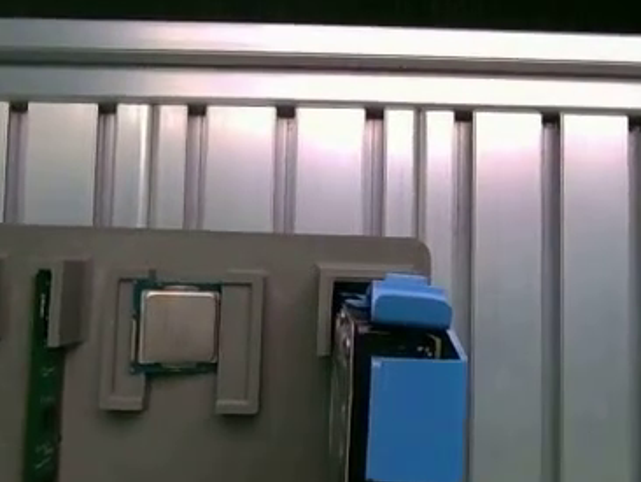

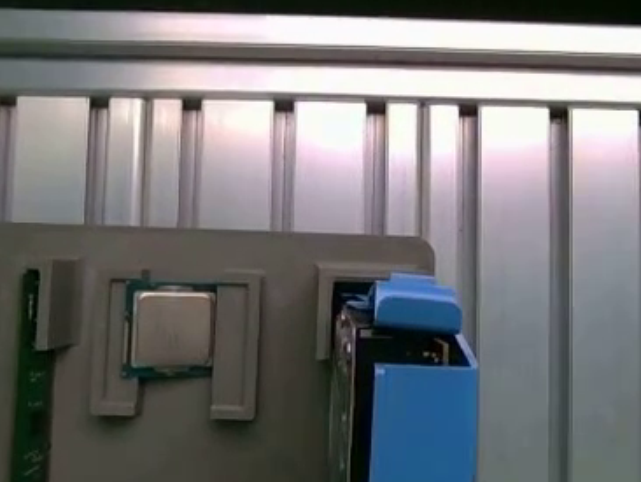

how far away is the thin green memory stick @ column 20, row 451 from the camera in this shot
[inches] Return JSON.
{"answer_in": 10.4}
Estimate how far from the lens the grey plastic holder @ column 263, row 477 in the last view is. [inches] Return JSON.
{"answer_in": 11.2}
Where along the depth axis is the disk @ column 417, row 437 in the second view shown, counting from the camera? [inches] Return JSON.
{"answer_in": 5.3}
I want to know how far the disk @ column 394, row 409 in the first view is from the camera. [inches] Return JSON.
{"answer_in": 5.7}
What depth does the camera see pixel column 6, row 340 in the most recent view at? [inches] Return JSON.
{"answer_in": 11.3}
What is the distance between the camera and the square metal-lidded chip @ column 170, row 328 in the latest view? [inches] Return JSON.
{"answer_in": 10.9}
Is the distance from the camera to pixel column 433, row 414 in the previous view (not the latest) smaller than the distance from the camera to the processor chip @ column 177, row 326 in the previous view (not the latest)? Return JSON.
{"answer": true}
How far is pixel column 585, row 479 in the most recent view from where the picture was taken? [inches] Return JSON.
{"answer_in": 11.3}
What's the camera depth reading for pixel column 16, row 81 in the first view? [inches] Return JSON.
{"answer_in": 12.2}
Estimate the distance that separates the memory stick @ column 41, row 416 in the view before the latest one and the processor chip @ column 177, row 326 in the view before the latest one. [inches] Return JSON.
{"answer_in": 2.5}
